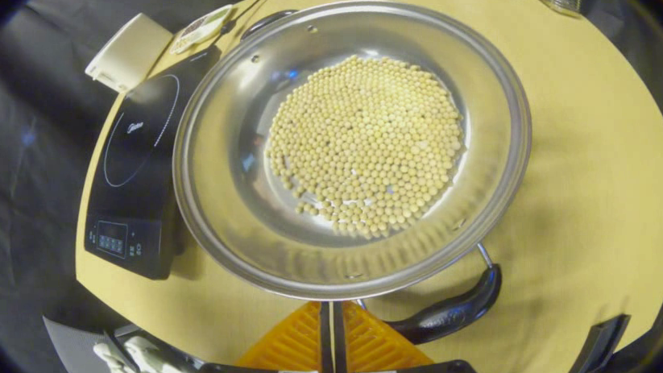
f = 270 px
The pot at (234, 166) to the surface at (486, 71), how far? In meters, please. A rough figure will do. 0.24 meters
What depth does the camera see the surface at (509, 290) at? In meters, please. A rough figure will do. 0.16 meters
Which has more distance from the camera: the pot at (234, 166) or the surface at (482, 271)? The pot at (234, 166)
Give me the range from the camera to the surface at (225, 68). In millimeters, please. 225 millimeters
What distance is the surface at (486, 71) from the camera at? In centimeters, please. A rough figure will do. 15 centimeters
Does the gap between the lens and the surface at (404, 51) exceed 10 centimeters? Yes
